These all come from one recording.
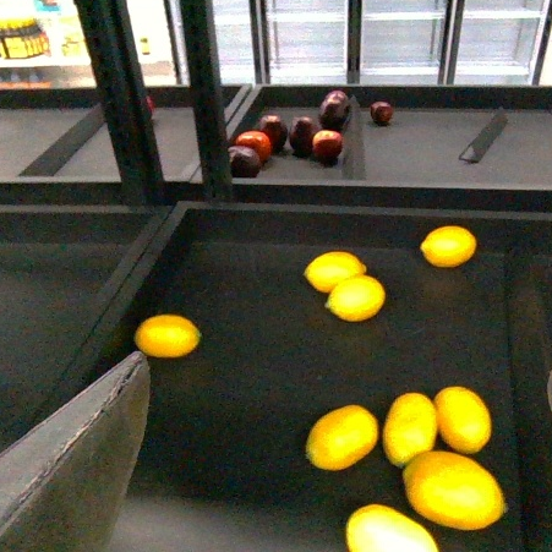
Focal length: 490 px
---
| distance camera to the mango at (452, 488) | 45.0 centimetres. |
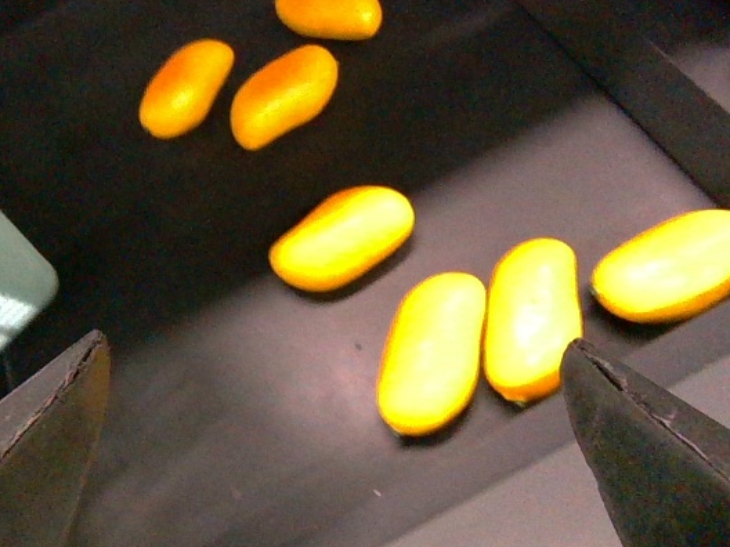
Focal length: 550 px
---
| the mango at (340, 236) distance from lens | 39.1 centimetres. |
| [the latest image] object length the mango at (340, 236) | 10.6 centimetres. |
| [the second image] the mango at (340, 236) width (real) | 6.3 centimetres. |
